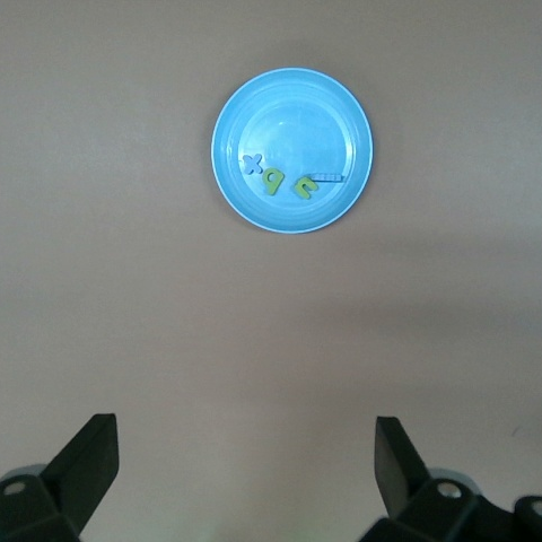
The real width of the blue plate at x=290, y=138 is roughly twenty centimetres.
